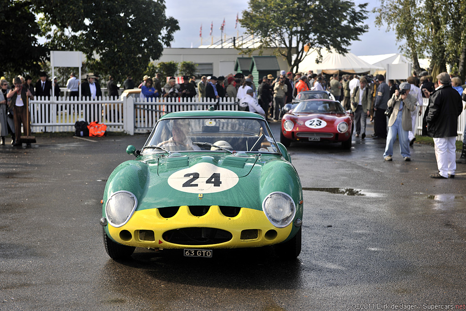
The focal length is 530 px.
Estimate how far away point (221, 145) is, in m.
5.859
